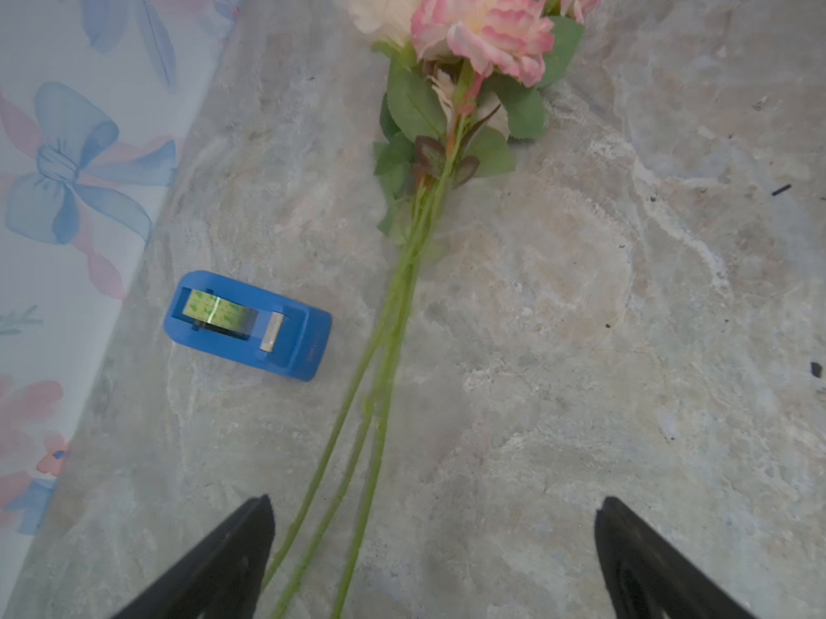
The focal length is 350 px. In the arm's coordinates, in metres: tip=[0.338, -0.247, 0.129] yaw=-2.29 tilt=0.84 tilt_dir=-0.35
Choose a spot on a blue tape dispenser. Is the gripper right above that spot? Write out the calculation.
Blue tape dispenser: pixel (228, 319)
Spot straight below the gripper: (511, 467)
Error right in the image ≈ -0.183 m
Error up in the image ≈ 0.090 m
Image right, in the arm's axes = (cos(yaw), sin(yaw)) = (cos(-2.29), sin(-2.29)) = (-0.659, -0.752)
Image up, in the arm's axes = (-sin(yaw), cos(yaw)) = (0.752, -0.659)
Move = error right × image right + error up × image up = -0.183 × (-0.659, -0.752) + 0.090 × (0.752, -0.659) = (0.188, 0.078) m
Goal = tip + move = (0.338, -0.247) + (0.188, 0.078) = (0.526, -0.169) m
Length of the move = √(0.188² + 0.078²) = 0.204 m
Lined up (within 0.02 m)? 0.204 ≥ 0.02, so no
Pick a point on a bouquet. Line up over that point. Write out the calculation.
Bouquet: pixel (476, 54)
Spot straight below the gripper: (511, 467)
Error right in the image ≈ 0.010 m (as if seen from straight overhead; perspective puts the point's pixel left of the landing spot)
Error up in the image ≈ 0.190 m
Image right, in the arm's axes = (cos(yaw), sin(yaw)) = (cos(-2.29), sin(-2.29)) = (-0.659, -0.752)
Image up, in the arm's axes = (-sin(yaw), cos(yaw)) = (0.752, -0.659)
Move = error right × image right + error up × image up = 0.010 × (-0.659, -0.752) + 0.190 × (0.752, -0.659) = (0.136, -0.133) m
Goal = tip + move = (0.338, -0.247) + (0.136, -0.133) = (0.474, -0.380) m
Length of the move = √(0.136² + (-0.133)²) = 0.190 m
Lined up already (within 0.02 m)? 0.190 ≥ 0.02, so no
